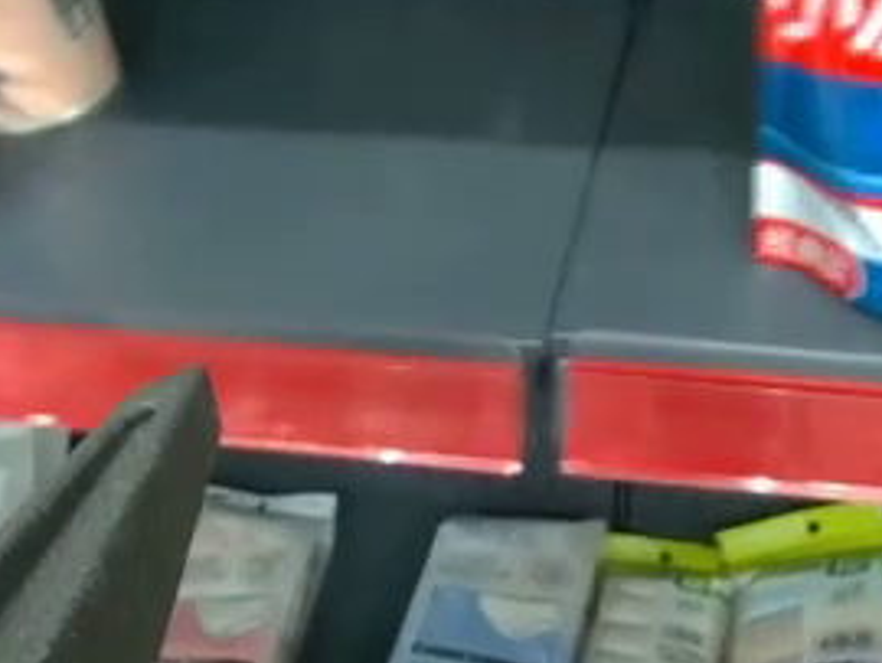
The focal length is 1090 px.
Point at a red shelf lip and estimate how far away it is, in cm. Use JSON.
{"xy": [328, 403], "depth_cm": 37.8}
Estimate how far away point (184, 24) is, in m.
0.570
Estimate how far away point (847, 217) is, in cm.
35.3
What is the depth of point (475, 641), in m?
0.720
